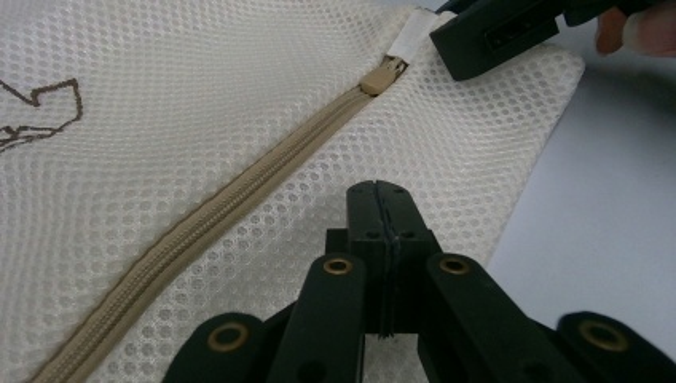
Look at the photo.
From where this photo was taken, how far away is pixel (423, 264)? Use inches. Approximately 2.8 inches.
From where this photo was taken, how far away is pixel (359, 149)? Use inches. About 4.6 inches from the camera.
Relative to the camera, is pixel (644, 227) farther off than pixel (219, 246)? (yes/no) Yes.
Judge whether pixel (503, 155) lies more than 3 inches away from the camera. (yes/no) Yes.
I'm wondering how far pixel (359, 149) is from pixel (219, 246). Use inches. About 2.1 inches, straight-line.
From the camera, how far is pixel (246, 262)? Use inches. Looks like 3.5 inches.
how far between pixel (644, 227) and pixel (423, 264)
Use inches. About 4.2 inches.
